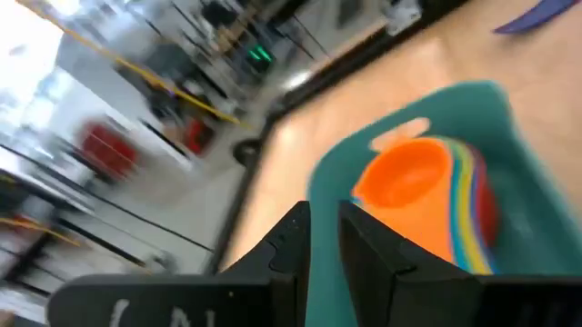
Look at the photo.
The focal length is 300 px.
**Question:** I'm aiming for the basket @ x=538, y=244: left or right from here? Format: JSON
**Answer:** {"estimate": "right"}

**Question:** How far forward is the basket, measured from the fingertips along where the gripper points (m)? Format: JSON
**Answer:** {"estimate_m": 0.051}

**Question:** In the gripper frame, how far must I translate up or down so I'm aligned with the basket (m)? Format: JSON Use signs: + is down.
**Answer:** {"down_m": 0.048}

